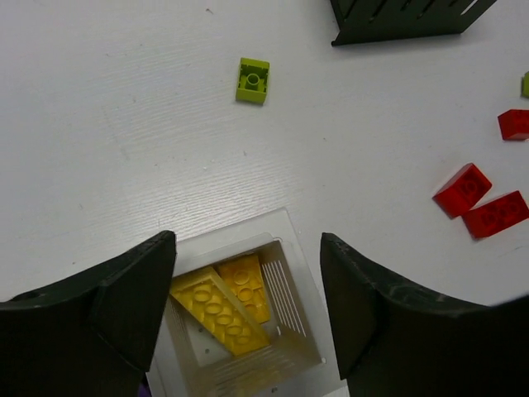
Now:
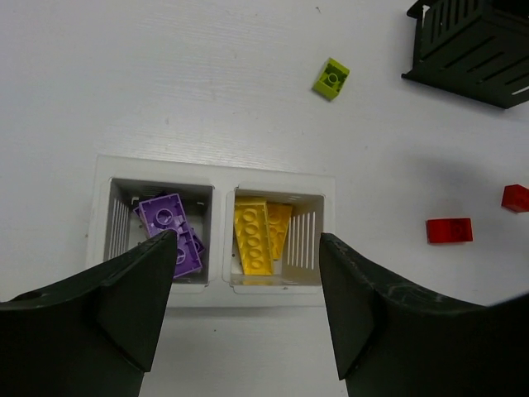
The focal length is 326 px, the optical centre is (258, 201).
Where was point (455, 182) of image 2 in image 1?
[441, 135]
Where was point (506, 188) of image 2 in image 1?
[499, 118]
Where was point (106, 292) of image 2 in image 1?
on the gripper
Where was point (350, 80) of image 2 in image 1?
[273, 73]
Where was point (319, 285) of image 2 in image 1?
[320, 363]
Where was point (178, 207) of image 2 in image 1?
hidden
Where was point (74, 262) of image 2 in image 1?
out of view
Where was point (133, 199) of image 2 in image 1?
hidden
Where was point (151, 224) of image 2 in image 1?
hidden
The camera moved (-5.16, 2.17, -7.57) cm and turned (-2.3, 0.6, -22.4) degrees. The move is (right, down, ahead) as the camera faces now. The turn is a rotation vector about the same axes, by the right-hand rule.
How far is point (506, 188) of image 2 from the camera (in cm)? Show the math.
Same point in image 1: (499, 118)
Lens distortion: small
Corrected for the turn = (499, 118) rotated by (2.3, -0.6, 22.4) degrees = (511, 203)
Shift in y = 203 - 188 = 15 px
Pixels from centre = 203 - 201 = 2 px
Depth = (focal length * move down - pixels from centre * move ahead) / shift = (326 * 2.17 - 2 * (-7.57)) / 15 = (707.42 - (-15.14)) / 15 = 722.56 / 15 = 48.2 cm
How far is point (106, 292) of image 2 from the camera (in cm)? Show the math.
Same point in image 1: it moves with the camera, so can't triangulate
Depth by eye ≈ 8.3 cm
